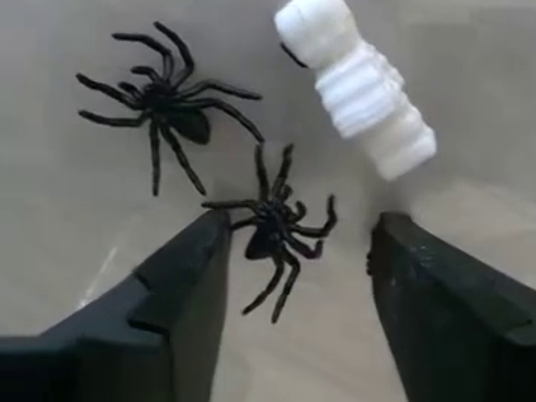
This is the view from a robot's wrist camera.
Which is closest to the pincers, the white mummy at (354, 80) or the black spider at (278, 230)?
Closer one's the black spider.
